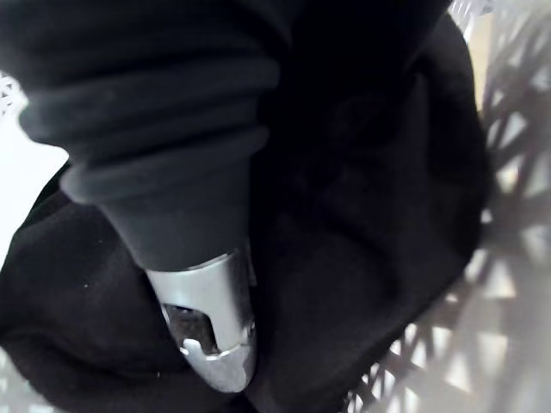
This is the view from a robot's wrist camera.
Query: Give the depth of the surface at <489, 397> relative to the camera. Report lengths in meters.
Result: ~0.071 m
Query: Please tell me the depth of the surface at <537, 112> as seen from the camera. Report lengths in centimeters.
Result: ~6.7 cm
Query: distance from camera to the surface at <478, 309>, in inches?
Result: ~2.6 in
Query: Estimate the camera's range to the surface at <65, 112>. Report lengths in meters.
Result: ~0.039 m
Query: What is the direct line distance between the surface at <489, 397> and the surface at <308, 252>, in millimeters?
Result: ~64 mm
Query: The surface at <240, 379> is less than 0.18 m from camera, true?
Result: yes
